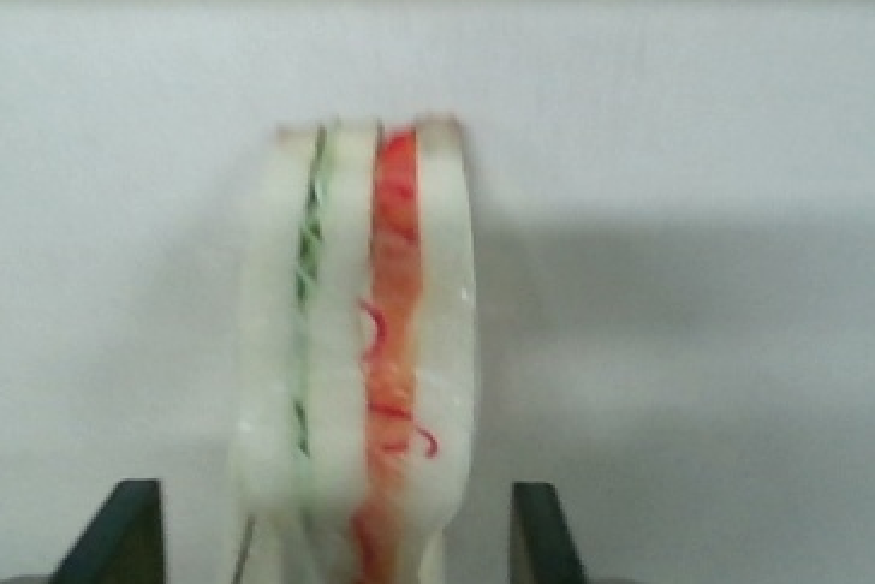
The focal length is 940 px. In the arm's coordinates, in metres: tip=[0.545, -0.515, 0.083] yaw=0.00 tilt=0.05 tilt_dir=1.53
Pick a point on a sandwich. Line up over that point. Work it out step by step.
Sandwich: at (368, 354)
Going straight down, the gripper lands at: (349, 464)
Offset right in the picture ≈ 0.004 m
Offset up in the picture ≈ 0.021 m
Picture right, in the arm's axes = (cos(yaw), sin(yaw)) = (cos(0.00), sin(0.00)) = (1.000, 0.000)
Picture up, in the arm's axes = (-sin(yaw), cos(yaw)) = (0.000, 1.000)
Move = offset right × picture right + offset up × picture up = 0.004 × (1.000, 0.000) + 0.021 × (0.000, 1.000) = (0.004, 0.021) m
Goal = tip + move = (0.545, -0.515) + (0.004, 0.021) = (0.549, -0.494) m
Length of the move = √(0.004² + 0.021²) = 0.021 m
Lined up before the move (within 0.02 m)? 0.021 ≥ 0.02, so no
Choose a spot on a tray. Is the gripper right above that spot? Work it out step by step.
Tray: at (789, 260)
Going straight down, the gripper lands at: (349, 464)
Offset right in the picture ≈ 0.112 m
Offset up in the picture ≈ 0.031 m
Picture right, in the arm's axes = (cos(yaw), sin(yaw)) = (cos(0.00), sin(0.00)) = (1.000, 0.000)
Picture up, in the arm's axes = (-sin(yaw), cos(yaw)) = (0.000, 1.000)
Move = offset right × picture right + offset up × picture up = 0.112 × (1.000, 0.000) + 0.031 × (0.000, 1.000) = (0.112, 0.031) m
Goal = tip + move = (0.545, -0.515) + (0.112, 0.031) = (0.657, -0.484) m
Length of the move = √(0.112² + 0.031²) = 0.116 m
Lined up (within 0.02 m)? 0.116 ≥ 0.02, so no
